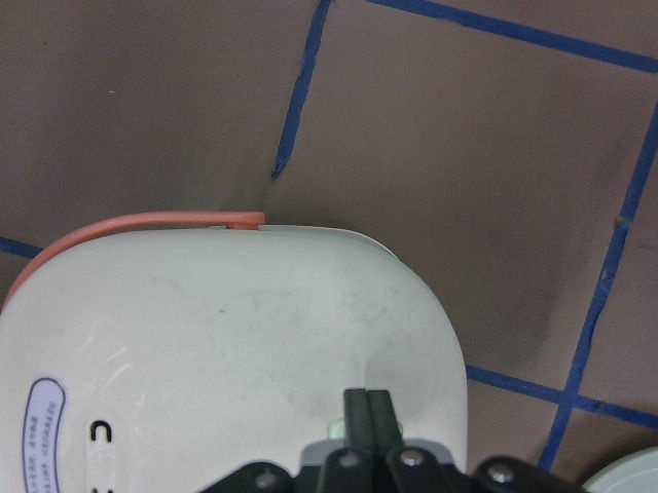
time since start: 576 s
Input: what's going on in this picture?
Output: a black gripper is over a big white rounded object with a reddish strip along its edge, on a brown surface marked with blue lines.
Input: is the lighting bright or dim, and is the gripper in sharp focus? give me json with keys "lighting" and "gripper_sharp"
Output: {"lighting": "dim", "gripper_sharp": false}
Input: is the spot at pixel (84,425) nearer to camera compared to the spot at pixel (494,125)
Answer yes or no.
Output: yes
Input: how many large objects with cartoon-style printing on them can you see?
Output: there's just one.
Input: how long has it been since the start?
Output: it's been 576 s since the start.
